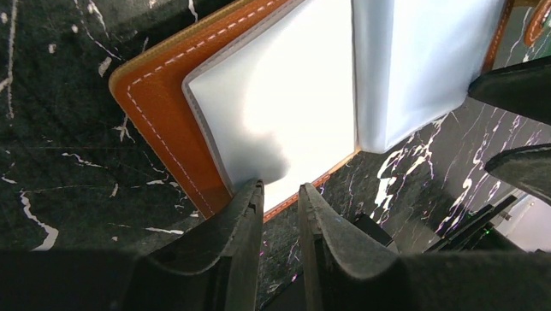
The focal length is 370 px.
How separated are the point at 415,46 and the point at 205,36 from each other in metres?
0.08

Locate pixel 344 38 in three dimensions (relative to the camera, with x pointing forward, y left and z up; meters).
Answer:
(0.120, -0.023, 0.039)

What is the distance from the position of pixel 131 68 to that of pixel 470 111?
0.23 meters

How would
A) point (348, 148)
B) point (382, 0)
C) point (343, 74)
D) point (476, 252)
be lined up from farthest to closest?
point (348, 148) → point (343, 74) → point (382, 0) → point (476, 252)

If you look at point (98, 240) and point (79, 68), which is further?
point (98, 240)

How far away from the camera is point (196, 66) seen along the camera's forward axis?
0.09m

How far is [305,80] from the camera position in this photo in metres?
0.12

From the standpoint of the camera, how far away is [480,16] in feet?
0.46

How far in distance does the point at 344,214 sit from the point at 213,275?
173 mm

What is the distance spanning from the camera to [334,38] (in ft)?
0.38

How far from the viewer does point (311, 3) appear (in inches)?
3.98

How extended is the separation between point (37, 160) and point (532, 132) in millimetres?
455

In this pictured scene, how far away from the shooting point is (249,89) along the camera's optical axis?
0.11 meters

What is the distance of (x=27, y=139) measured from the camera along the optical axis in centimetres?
9.0

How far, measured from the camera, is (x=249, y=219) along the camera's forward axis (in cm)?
11.1

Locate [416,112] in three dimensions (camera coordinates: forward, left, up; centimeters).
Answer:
(16.4, -6.3, 1.9)

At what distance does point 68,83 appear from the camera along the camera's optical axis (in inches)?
3.45

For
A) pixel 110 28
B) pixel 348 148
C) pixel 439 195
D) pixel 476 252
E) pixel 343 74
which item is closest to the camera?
pixel 476 252

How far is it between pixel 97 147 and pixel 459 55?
141 millimetres

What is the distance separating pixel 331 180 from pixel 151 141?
4.40 inches

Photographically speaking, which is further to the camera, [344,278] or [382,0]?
[382,0]

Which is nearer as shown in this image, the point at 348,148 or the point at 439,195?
the point at 348,148

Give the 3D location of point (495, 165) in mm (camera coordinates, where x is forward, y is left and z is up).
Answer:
(146, -89, -4)
